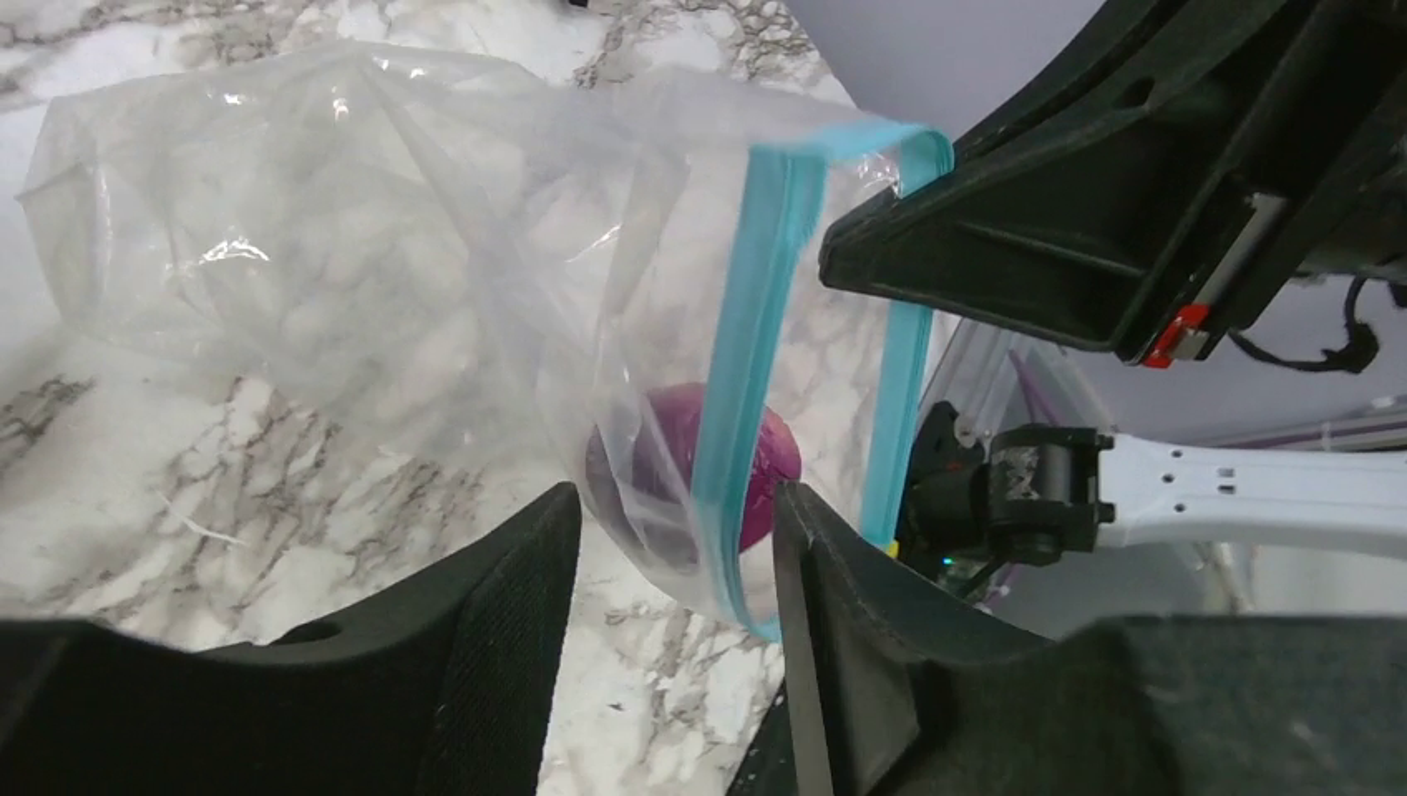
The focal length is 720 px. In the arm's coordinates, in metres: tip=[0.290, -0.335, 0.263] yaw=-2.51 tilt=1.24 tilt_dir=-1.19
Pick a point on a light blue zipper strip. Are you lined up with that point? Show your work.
Light blue zipper strip: at (783, 189)
Going straight down, the gripper lands at: (385, 566)
Offset right in the picture ≈ 0.008 m
Offset up in the picture ≈ 0.061 m
Picture right, in the arm's axes = (cos(yaw), sin(yaw)) = (cos(-2.51), sin(-2.51)) = (-0.807, -0.590)
Picture up, in the arm's axes = (-sin(yaw), cos(yaw)) = (0.590, -0.807)
Move = offset right × picture right + offset up × picture up = 0.008 × (-0.807, -0.590) + 0.061 × (0.590, -0.807) = (0.030, -0.054) m
Target = tip + move = (0.290, -0.335) + (0.030, -0.054) = (0.320, -0.389) m
Length of the move = √(0.030² + (-0.054)²) = 0.062 m
Lined up (within 0.02 m)? 0.062 ≥ 0.02, so no
